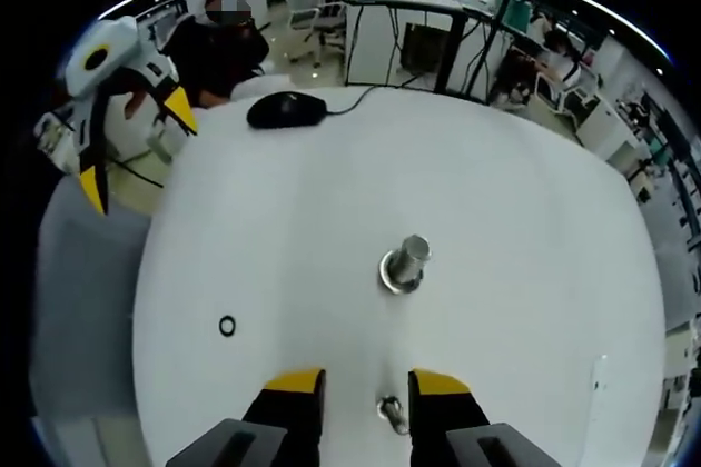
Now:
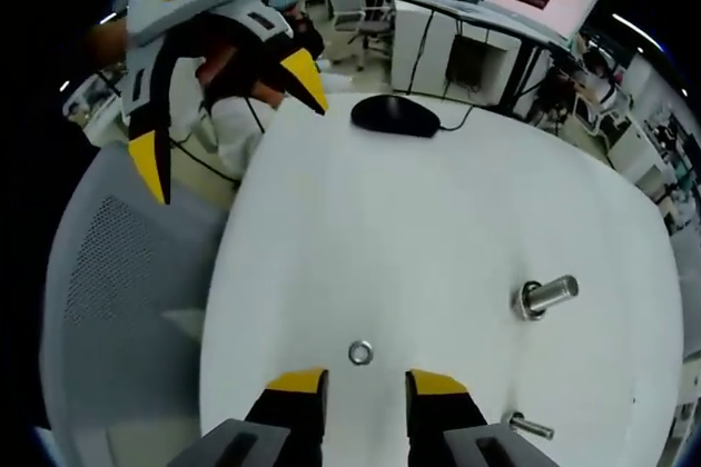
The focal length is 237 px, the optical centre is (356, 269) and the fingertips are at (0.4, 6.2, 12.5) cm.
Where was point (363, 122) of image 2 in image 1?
[256, 122]
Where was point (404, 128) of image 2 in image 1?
[294, 120]
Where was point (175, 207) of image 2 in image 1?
[110, 218]
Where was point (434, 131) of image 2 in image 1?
[322, 118]
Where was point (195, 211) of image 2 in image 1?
[125, 220]
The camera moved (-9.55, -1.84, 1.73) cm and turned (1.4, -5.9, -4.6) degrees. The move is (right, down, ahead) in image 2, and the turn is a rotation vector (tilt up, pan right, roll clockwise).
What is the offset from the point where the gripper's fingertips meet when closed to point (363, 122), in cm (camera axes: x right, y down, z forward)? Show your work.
Same point in image 1: (256, 122)
Lens distortion: too large to triangulate
Depth: about 24.4 cm
Right of the camera: about 0.8 cm
Down from the camera: about -17.5 cm
From the fingertips = (right, down, depth) - fingertips = (0.8, -17.5, 24.4) - (0.4, 6.2, 12.5) = (0.4, -23.7, 11.9) cm
Would the fingertips close on that exact spot? no
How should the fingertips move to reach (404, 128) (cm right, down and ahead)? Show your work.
Same point in image 1: (294, 120)
Lens distortion: too large to triangulate
Depth: about 23.8 cm
Right of the camera: about 5.6 cm
Down from the camera: about -16.5 cm
From the fingertips = (right, down, depth) - fingertips = (5.6, -16.5, 23.8) - (0.4, 6.2, 12.5) = (5.2, -22.7, 11.3) cm
Would the fingertips close on that exact spot? no
